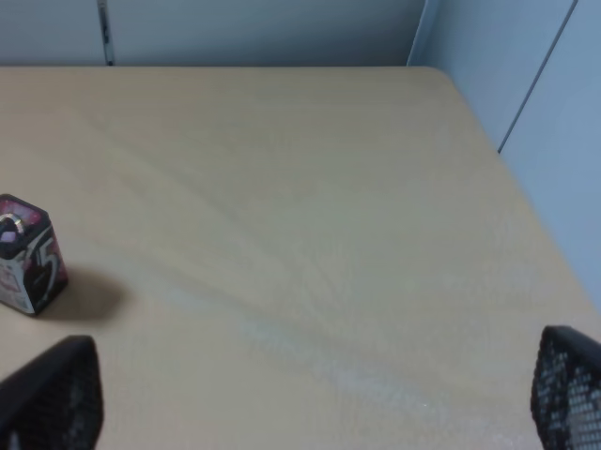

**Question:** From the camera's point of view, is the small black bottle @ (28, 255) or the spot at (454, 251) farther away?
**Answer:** spot at (454, 251)

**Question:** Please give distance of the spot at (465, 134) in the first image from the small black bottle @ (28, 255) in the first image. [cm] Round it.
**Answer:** 46

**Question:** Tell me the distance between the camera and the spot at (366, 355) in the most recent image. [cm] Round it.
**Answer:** 43

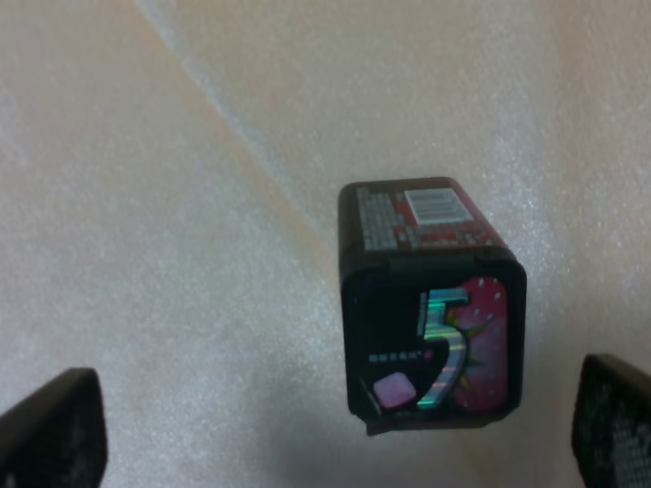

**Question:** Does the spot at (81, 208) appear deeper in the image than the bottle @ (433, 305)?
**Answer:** Yes.

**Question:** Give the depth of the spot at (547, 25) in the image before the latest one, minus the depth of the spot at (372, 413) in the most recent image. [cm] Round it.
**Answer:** 39

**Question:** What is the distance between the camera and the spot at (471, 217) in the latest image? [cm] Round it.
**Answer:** 16

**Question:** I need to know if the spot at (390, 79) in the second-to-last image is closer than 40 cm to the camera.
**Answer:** No.

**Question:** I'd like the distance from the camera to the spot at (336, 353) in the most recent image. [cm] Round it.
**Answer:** 23

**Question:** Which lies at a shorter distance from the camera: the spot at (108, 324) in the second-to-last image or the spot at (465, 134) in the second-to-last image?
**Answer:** spot at (108, 324) in the second-to-last image

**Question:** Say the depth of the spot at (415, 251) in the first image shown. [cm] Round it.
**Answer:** 51

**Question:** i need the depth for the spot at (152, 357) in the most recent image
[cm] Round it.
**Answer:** 24

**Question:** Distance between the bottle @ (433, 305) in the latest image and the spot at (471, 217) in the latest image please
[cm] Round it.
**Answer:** 4

